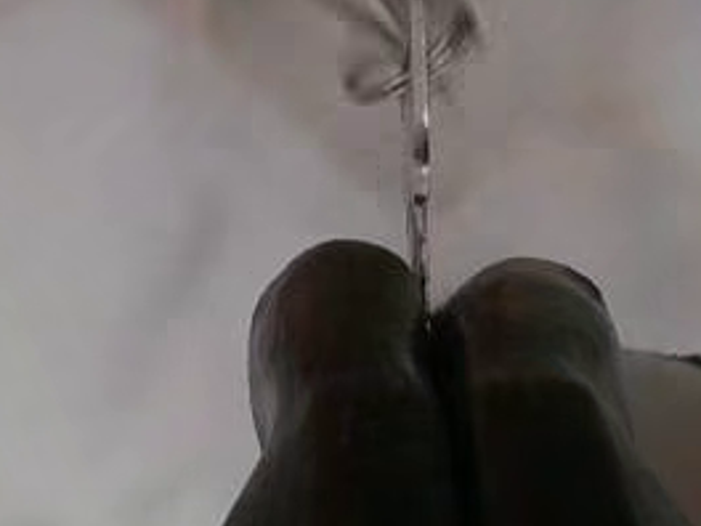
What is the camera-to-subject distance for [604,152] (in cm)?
62.1

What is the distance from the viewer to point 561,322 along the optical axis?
81 millimetres

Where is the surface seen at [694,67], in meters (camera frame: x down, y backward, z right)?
(-0.111, -0.617, 0.196)

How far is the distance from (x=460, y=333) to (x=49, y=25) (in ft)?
1.947

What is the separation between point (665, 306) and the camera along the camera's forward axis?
62.5 centimetres

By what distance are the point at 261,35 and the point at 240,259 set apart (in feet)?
0.425

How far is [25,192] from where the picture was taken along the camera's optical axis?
2.083ft

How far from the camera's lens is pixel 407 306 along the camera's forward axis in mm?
88

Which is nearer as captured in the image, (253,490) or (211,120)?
(253,490)

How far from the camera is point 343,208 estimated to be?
62.6cm

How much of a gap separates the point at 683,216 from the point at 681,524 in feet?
1.914

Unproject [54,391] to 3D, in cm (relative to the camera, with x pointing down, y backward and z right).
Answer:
(7.7, -63.9, -17.6)

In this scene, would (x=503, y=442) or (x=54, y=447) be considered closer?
(x=503, y=442)

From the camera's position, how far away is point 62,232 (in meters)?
0.635

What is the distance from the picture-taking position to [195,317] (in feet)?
2.084
